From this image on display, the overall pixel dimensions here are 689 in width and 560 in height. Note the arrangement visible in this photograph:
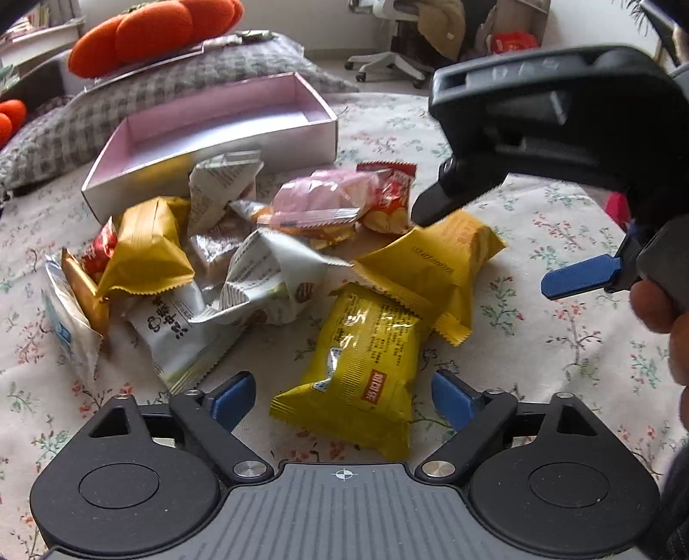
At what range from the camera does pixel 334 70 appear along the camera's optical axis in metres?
1.65

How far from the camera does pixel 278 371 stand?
0.571 feet

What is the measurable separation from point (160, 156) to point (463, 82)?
369 millimetres

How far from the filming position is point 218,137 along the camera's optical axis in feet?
1.10

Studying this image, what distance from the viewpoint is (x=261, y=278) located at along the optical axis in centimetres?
15.7

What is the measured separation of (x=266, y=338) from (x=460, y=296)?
112mm

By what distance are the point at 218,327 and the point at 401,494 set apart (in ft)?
0.48

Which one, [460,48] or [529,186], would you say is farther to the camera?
[460,48]

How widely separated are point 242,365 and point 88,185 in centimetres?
24.2

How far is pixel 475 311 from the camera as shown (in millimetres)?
197

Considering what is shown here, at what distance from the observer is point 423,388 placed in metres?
0.16

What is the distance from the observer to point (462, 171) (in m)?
0.10

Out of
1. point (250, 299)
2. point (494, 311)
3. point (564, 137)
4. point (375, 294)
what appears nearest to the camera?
point (564, 137)

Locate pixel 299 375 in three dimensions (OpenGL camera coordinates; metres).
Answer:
(-0.025, -0.043, -0.172)

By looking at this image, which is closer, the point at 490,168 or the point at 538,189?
the point at 490,168

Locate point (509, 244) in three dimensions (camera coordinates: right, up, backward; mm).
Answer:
(137, 44, -242)

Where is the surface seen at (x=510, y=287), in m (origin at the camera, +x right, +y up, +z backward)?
(0.119, 0.007, -0.213)

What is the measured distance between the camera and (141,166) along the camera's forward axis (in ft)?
0.73

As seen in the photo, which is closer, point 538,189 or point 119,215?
point 119,215

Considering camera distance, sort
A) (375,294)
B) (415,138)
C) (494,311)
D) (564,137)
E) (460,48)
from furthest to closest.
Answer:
(460,48)
(415,138)
(494,311)
(375,294)
(564,137)

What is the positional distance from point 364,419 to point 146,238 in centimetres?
16.4

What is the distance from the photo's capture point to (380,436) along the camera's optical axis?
134mm

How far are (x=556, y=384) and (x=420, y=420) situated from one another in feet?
0.31
